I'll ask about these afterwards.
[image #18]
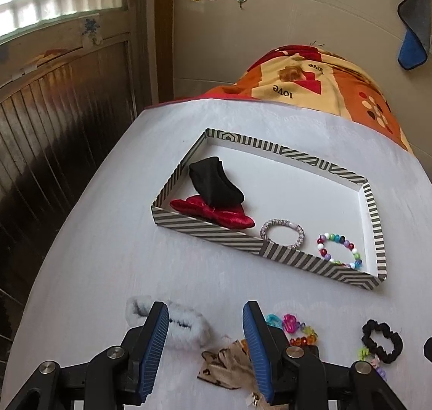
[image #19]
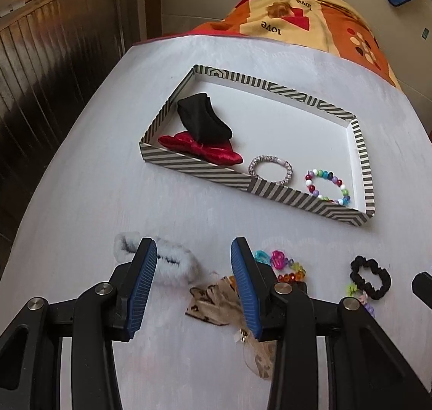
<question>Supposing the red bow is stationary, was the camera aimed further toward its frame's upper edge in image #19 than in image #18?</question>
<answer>no</answer>
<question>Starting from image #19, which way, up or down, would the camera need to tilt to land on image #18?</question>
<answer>up</answer>
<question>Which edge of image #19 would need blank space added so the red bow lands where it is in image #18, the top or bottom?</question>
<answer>top</answer>
